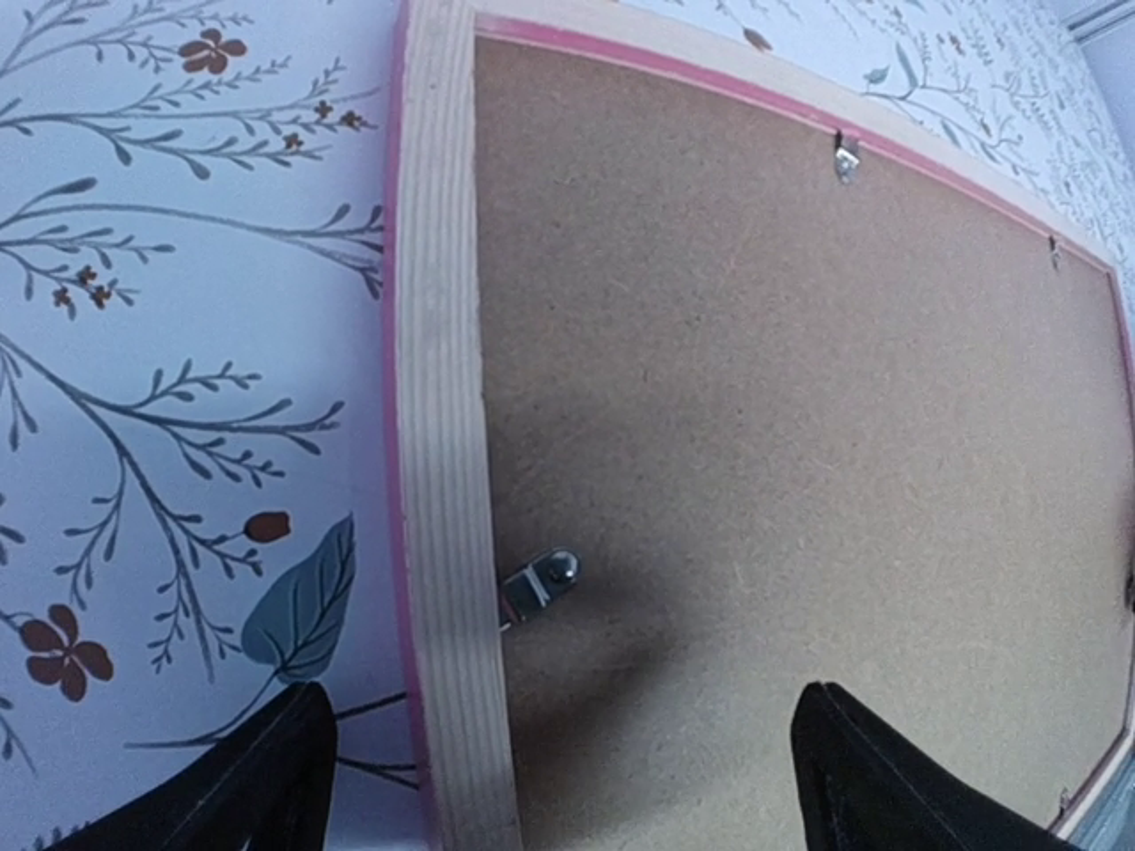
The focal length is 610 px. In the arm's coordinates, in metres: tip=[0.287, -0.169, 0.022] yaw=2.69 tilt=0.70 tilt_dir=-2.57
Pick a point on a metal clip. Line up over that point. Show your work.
Metal clip: pixel (550, 575)
Spot straight below the gripper: (522, 689)
Offset right in the picture ≈ 0.006 m
Offset up in the picture ≈ 0.024 m
Picture right, in the arm's axes = (cos(yaw), sin(yaw)) = (cos(2.69), sin(2.69)) = (-0.900, 0.436)
Picture up, in the arm's axes = (-sin(yaw), cos(yaw)) = (-0.436, -0.900)
Move = offset right × picture right + offset up × picture up = 0.006 × (-0.900, 0.436) + 0.024 × (-0.436, -0.900) = (-0.016, -0.019) m
New position = tip + move = (0.287, -0.169) + (-0.016, -0.019) = (0.271, -0.188) m
Distance to move = √((-0.016)² + (-0.019)²) = 0.025 m
Lined up already (within 0.02 m)? 0.025 ≥ 0.02, so no
